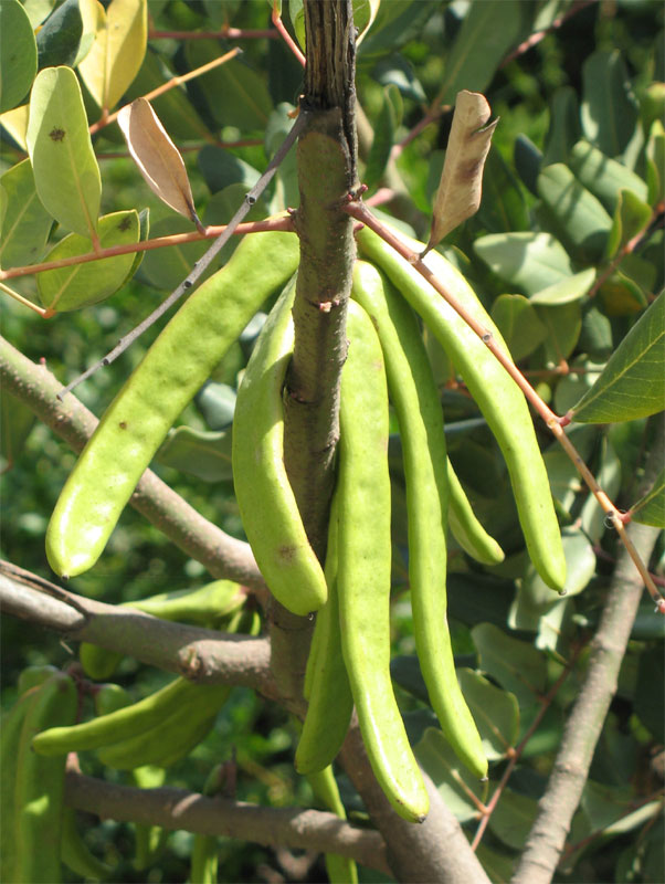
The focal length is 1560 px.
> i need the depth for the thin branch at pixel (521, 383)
about 48.7 centimeters
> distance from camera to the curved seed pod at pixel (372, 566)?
about 48.7 centimeters
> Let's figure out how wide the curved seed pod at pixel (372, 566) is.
about 1.7 centimeters
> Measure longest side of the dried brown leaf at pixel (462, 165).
about 4.7 centimeters
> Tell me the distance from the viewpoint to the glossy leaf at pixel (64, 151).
about 47.7 centimeters
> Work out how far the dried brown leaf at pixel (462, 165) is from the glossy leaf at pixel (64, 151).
about 12.4 centimeters
